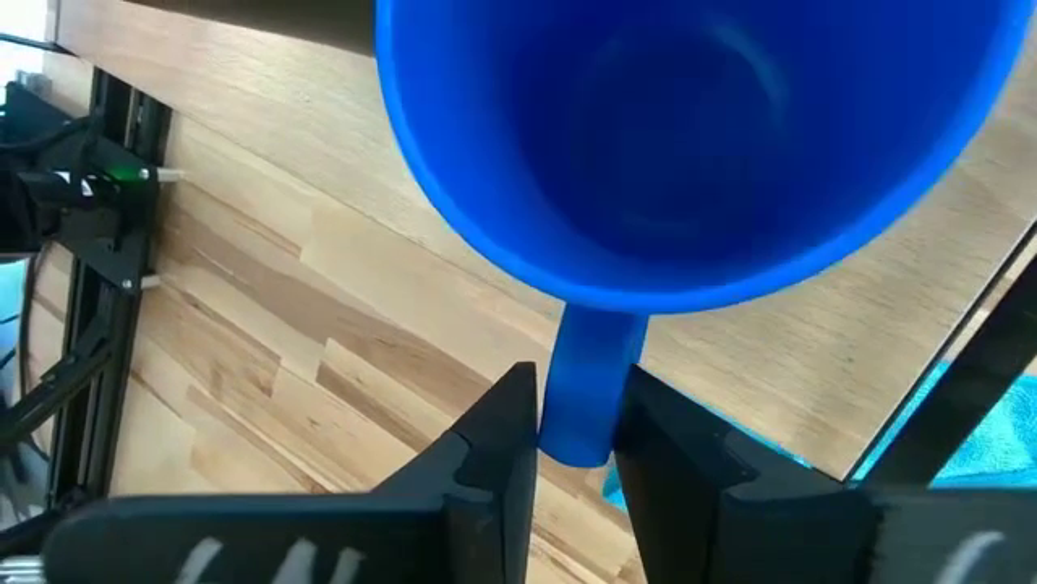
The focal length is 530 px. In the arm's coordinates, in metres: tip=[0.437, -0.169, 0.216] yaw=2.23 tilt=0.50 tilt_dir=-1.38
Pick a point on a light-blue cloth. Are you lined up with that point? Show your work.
Light-blue cloth: pixel (992, 461)
Going straight down, the gripper lands at: (577, 382)
Gap right in the image ≈ 0.135 m
Gap up in the image ≈ -0.082 m
Image right, in the arm's axes = (cos(yaw), sin(yaw)) = (cos(2.23), sin(2.23)) = (-0.612, 0.790)
Image up, in the arm's axes = (-sin(yaw), cos(yaw)) = (-0.790, -0.612)
Move = gap right × image right + gap up × image up = 0.135 × (-0.612, 0.790) + (-0.082) × (-0.790, -0.612) = (-0.018, 0.157) m
Target = tip + move = (0.437, -0.169) + (-0.018, 0.157) = (0.419, -0.012) m
Distance to move = √((-0.018)² + 0.157²) = 0.158 m
Lined up (within 0.02 m)? 0.158 ≥ 0.02, so no
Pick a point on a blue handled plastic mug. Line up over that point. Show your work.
Blue handled plastic mug: pixel (668, 148)
Going straight down, the gripper lands at: (577, 382)
Gap right in the image ≈ 0.009 m
Gap up in the image ≈ 0.051 m
Image right, in the arm's axes = (cos(yaw), sin(yaw)) = (cos(2.23), sin(2.23)) = (-0.612, 0.790)
Image up, in the arm's axes = (-sin(yaw), cos(yaw)) = (-0.790, -0.612)
Move = gap right × image right + gap up × image up = 0.009 × (-0.612, 0.790) + 0.051 × (-0.790, -0.612) = (-0.046, -0.024) m
Target = tip + move = (0.437, -0.169) + (-0.046, -0.024) = (0.391, -0.193) m
Distance to move = √((-0.046)² + (-0.024)²) = 0.052 m
Lined up to begin with (within 0.02 m)? 0.052 ≥ 0.02, so no
